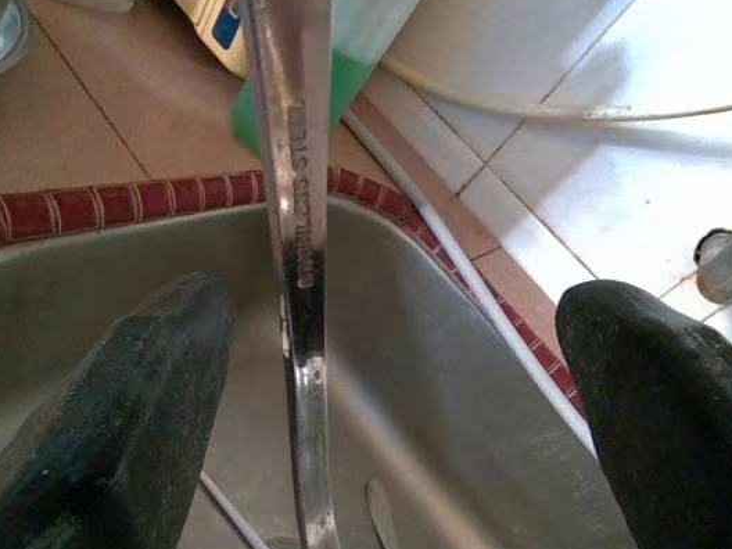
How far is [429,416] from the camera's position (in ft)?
1.33

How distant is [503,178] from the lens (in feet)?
1.41

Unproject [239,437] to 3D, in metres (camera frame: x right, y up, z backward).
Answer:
(-0.085, -0.109, -0.371)

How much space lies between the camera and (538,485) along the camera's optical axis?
0.37 meters

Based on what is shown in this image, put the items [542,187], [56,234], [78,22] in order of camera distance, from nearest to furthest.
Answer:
[56,234]
[78,22]
[542,187]

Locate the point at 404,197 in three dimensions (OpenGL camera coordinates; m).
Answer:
(0.027, 0.055, -0.398)

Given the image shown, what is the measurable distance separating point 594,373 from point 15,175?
226 mm

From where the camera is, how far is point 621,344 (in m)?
0.08

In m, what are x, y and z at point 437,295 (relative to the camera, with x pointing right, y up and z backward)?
(0.049, -0.015, -0.384)

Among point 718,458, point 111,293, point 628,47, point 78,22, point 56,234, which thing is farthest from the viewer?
point 628,47

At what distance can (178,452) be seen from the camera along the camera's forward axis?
71 mm

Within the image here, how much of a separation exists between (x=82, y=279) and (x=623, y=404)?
0.23 meters

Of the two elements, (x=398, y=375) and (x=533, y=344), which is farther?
(x=398, y=375)

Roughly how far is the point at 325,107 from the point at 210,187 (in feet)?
0.70

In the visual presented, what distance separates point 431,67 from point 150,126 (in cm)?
24.3

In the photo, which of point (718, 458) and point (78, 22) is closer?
point (718, 458)

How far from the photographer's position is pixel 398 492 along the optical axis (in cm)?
40.9

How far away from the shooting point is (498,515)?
1.293 feet

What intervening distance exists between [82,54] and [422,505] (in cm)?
36.6

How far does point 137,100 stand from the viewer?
0.967 ft

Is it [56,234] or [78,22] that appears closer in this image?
[56,234]

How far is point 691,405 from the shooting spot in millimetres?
67
